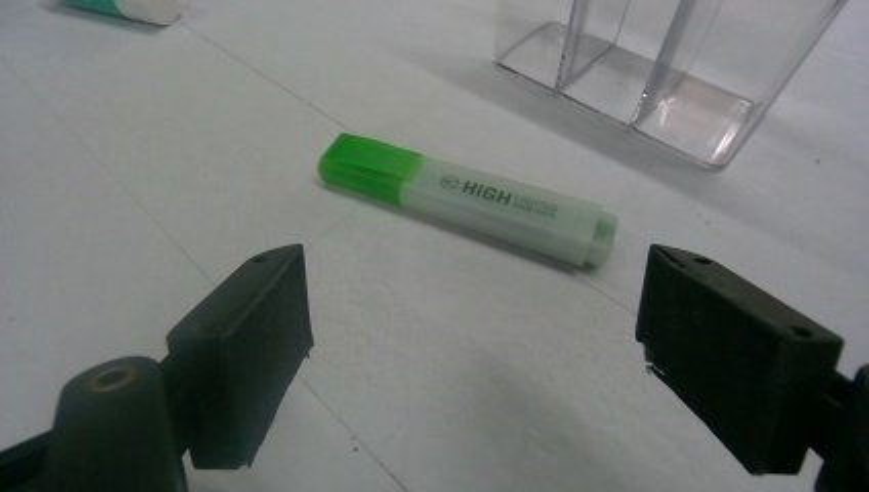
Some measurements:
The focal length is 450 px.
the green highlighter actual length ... 11.9 centimeters
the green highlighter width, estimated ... 2.4 centimeters
